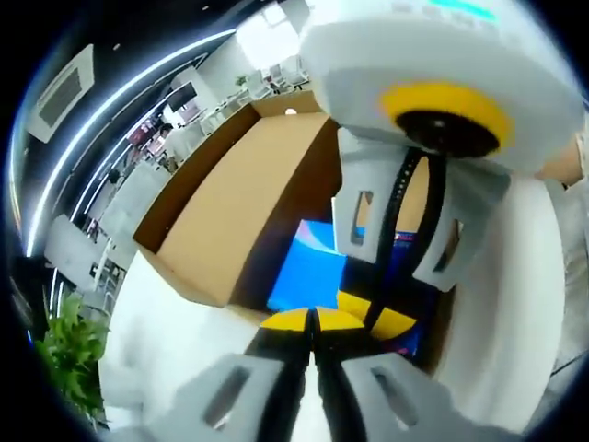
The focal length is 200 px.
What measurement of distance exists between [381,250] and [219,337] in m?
0.25

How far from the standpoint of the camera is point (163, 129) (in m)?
2.02

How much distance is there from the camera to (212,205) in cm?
20.7

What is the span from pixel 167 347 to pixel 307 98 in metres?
0.51

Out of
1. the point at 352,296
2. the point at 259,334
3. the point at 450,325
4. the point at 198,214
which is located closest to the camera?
the point at 259,334

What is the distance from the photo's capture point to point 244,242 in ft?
0.54

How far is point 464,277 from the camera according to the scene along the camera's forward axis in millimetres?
70

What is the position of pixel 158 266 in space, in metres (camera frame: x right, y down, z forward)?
(-0.147, 0.042, 0.144)

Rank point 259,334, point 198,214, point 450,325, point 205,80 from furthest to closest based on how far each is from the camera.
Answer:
point 205,80 > point 198,214 > point 450,325 > point 259,334

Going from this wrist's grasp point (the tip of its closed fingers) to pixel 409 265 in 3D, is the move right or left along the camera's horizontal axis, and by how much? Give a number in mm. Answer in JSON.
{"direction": "right", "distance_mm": 54}

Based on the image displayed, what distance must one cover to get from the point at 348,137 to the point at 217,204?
0.17 meters

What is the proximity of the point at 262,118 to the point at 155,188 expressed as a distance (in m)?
2.25

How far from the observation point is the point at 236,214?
187 millimetres

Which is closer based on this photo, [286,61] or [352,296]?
[352,296]

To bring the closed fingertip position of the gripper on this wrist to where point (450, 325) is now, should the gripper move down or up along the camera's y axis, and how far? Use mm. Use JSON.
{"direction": "down", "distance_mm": 43}

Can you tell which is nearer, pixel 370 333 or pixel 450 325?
pixel 370 333

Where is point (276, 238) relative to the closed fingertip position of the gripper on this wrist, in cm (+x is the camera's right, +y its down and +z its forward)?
(-2.7, -3.6, 5.6)

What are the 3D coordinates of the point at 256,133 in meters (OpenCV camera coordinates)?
(-0.083, -0.143, 0.278)

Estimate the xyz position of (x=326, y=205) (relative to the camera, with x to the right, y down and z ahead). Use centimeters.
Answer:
(2.3, -2.3, 24.6)

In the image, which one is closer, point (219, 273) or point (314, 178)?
point (219, 273)

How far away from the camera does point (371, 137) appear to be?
0.234 feet

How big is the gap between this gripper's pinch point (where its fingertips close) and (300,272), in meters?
0.04

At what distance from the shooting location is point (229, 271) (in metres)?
0.15

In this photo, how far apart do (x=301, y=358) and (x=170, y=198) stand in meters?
0.25

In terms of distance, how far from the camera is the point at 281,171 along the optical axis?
8.05 inches

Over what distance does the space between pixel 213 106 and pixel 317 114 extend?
5.83m

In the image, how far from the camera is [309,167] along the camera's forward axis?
0.22 m
